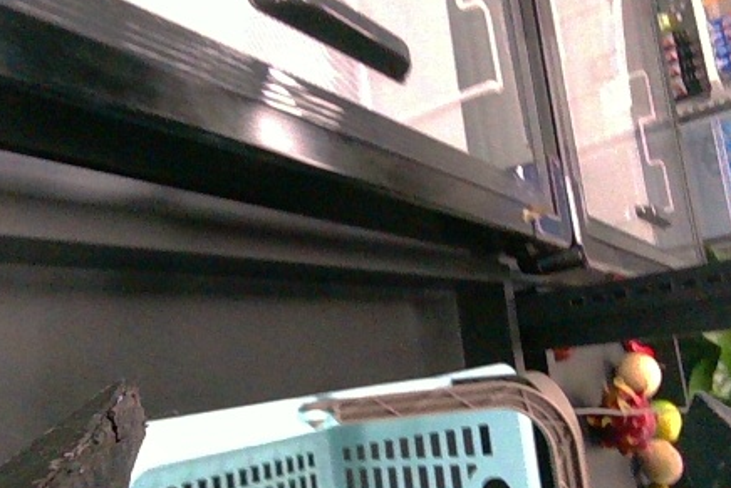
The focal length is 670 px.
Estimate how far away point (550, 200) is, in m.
0.778
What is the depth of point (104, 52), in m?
0.327
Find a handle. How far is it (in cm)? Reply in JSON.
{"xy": [299, 4], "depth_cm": 42.5}
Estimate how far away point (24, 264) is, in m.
0.437
